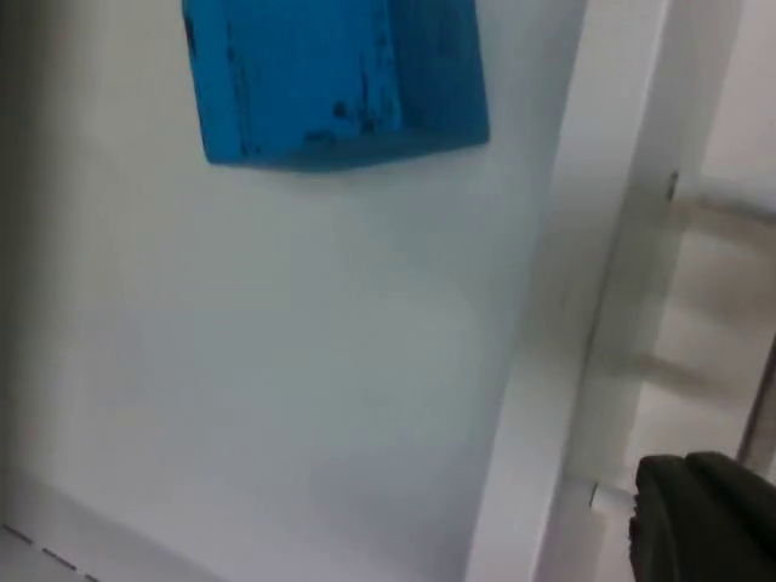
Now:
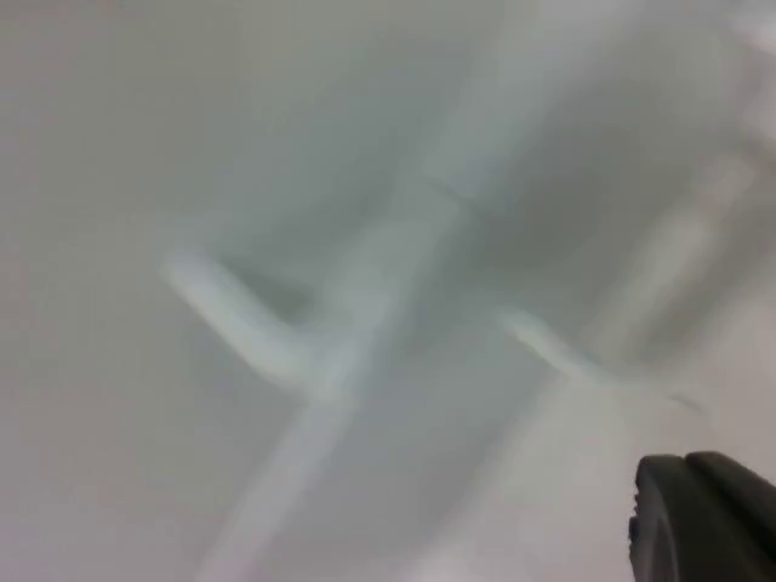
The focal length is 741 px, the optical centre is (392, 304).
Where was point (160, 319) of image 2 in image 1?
out of view
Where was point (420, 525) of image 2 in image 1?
[118, 477]
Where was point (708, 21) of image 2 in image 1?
[141, 66]
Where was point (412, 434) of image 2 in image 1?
[82, 410]
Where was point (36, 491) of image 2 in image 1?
out of view
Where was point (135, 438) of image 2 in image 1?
out of view
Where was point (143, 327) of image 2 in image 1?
out of view
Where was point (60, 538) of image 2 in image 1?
out of view
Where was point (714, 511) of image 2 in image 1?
on the gripper
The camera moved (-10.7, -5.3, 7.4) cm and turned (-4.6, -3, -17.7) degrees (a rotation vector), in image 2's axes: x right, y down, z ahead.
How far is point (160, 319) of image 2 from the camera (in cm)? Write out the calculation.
In image 1: out of view, so can't triangulate
Depth by eye: about 21.2 cm
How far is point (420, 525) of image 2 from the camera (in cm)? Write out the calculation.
In image 1: (118, 477)
Lens distortion: small
With the camera's turn undone = (118, 477) rotated by (4.6, 3, 17.7) degrees = (134, 331)
Disparity in x = 134 - 420 = -286 px
Pixels from centre = 134 - 392 = -258 px
Depth = (focal length * move right - pixels from centre * move ahead) / disparity = (741 * (-10.7) - (-258) * 7.4) / (-286) = (-7928.7 - (-1909.2)) / (-286) = -6019.5 / (-286) = 21.0 cm
